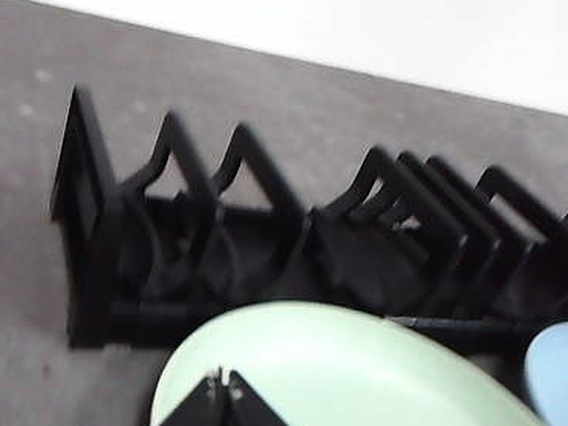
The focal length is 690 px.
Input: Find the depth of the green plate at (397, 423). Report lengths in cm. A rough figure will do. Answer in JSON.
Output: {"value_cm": 35}
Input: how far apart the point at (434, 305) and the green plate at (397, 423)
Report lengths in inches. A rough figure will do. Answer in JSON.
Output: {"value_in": 3}
